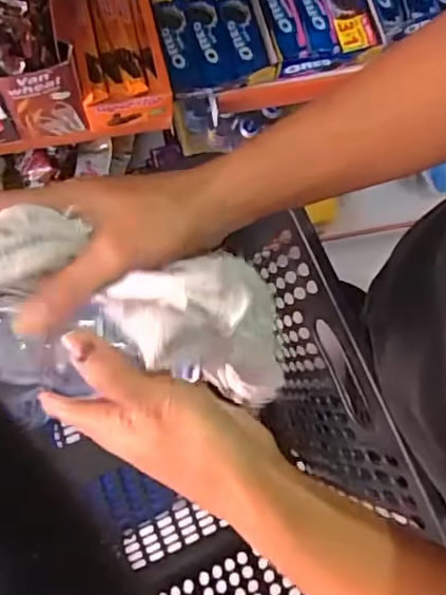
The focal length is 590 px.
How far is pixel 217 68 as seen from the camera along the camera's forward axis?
2.373ft

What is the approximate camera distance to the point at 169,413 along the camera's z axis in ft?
0.963

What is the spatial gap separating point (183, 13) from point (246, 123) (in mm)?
219

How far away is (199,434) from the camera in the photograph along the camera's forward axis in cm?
29.5

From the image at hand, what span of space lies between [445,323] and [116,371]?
0.590 ft

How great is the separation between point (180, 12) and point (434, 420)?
0.607 metres

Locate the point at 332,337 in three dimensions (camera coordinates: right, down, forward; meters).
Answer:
(0.091, 0.028, 0.515)

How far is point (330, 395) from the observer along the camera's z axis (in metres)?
0.565

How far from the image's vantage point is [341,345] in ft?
1.657

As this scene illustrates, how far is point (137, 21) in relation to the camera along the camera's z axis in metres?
0.681

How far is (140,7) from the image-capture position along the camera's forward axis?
2.265 feet

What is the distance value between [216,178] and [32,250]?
99mm

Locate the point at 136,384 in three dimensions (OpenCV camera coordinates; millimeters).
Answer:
(-43, 39, 292)

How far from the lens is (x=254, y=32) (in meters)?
0.740

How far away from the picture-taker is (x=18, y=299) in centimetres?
28.5

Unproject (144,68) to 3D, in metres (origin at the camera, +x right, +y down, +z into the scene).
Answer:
(-0.096, -0.280, 0.670)
